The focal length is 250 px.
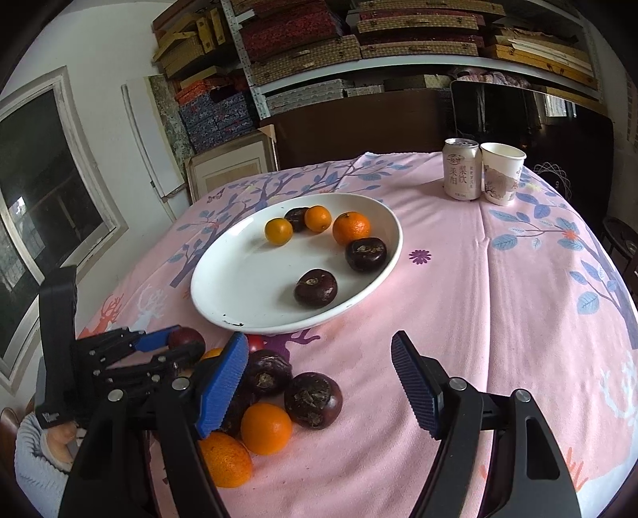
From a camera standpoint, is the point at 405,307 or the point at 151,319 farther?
the point at 151,319

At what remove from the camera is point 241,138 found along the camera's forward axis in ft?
3.67

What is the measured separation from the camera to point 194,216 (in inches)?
21.67

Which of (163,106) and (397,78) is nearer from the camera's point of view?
(397,78)

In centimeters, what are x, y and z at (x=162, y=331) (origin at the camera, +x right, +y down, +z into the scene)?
(-16.2, 6.1, 20.9)

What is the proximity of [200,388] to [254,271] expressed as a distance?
24.0cm

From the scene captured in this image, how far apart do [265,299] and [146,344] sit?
0.458 ft

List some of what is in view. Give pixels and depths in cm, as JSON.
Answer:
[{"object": "paper cup", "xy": [503, 173], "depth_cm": 25.4}]

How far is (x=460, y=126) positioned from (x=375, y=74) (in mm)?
533

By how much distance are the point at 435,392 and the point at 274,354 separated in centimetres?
13.4

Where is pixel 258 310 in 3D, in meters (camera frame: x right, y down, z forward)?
(-0.064, 0.041, 0.248)

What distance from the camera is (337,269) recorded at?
27.0cm

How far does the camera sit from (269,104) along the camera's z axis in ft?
3.42

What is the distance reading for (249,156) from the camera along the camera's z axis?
1148 mm

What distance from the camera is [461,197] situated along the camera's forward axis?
0.32m

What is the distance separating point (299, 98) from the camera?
0.99 meters

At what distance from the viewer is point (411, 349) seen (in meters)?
0.10

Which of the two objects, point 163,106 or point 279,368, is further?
point 163,106
